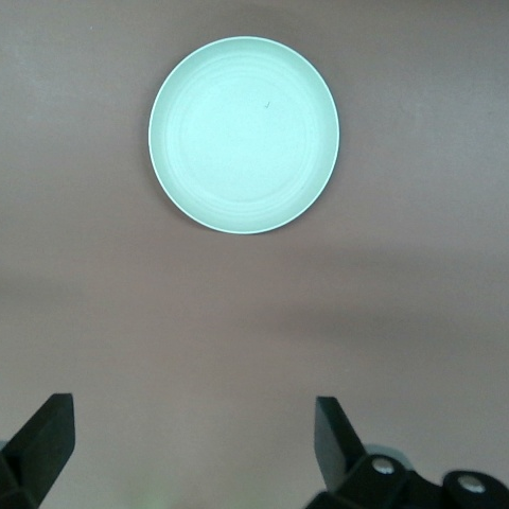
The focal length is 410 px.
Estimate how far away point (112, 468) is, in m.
0.627
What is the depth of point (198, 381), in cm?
59.1
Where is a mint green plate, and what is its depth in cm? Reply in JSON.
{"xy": [245, 117], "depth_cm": 49.9}
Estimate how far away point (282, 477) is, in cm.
63.4
